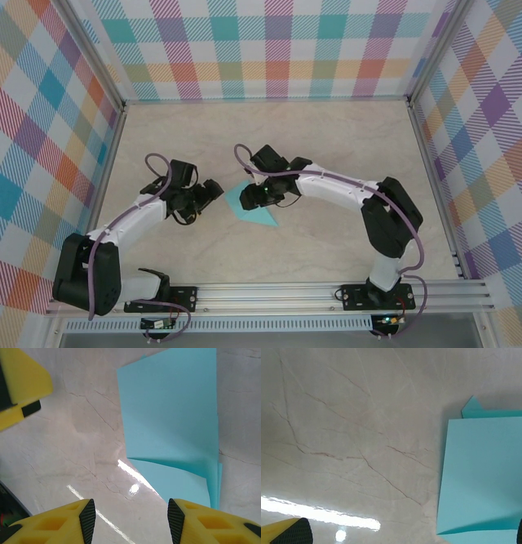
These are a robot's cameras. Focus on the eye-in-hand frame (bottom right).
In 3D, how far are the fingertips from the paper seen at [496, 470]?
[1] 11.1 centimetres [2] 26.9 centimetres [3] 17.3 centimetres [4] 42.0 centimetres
1

